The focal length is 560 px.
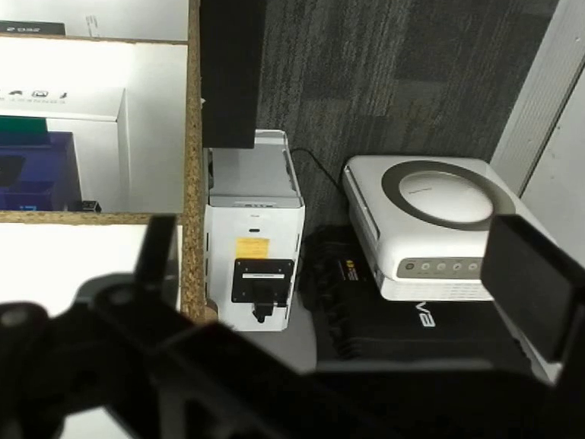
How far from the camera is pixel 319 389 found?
80mm

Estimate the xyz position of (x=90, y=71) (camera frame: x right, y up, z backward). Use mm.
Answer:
(-191, 140, -513)

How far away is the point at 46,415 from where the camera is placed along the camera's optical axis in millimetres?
83

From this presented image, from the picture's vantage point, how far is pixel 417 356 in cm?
125.5

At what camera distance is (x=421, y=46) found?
4.358ft

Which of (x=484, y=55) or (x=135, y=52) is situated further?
(x=484, y=55)

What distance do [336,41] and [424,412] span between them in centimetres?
129.2

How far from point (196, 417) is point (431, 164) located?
4.750ft

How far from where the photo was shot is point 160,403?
0.330 ft

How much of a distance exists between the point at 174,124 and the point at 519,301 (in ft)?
1.486

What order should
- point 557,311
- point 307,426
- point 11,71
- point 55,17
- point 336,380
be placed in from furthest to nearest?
point 55,17
point 11,71
point 557,311
point 336,380
point 307,426

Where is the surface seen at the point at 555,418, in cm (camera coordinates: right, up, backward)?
(3.4, -2.6, -7.7)

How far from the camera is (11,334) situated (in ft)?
0.311

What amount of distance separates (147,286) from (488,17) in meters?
1.367

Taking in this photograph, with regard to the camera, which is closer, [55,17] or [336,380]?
[336,380]

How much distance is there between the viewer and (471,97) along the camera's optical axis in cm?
141.5

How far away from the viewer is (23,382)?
3.42 inches

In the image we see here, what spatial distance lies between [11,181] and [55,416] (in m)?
0.370

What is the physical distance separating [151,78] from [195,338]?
1.561 ft

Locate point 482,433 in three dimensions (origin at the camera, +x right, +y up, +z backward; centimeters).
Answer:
(2.8, -3.1, -8.5)

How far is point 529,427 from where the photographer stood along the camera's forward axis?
83 millimetres

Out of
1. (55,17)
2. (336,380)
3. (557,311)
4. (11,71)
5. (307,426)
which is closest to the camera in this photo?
(307,426)

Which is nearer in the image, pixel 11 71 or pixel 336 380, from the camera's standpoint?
pixel 336 380
